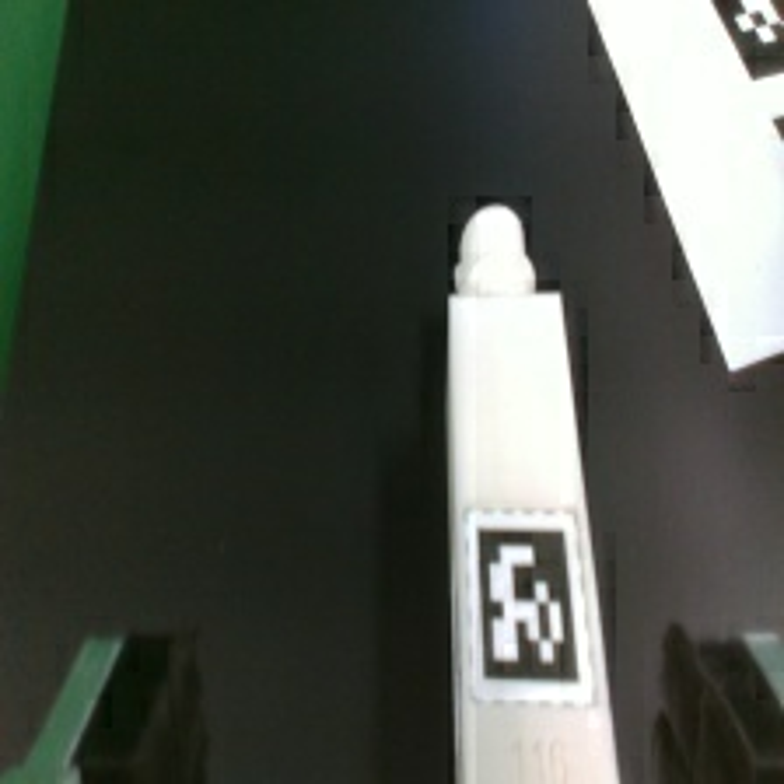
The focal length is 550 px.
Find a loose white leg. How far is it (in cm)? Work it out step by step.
Position in the image: (519, 474)
Edge pixels: (450, 500), (583, 493)
Size in the image = sqrt((583 - 450)^2 + (500 - 493)^2) = 133 px
True size: about 3.1 cm
Depth = focal length * true size / size in the image = 550 * 3.1 / 133 = 12.8 cm
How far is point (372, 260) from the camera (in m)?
0.20
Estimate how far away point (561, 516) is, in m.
0.13
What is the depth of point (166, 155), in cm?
22.4
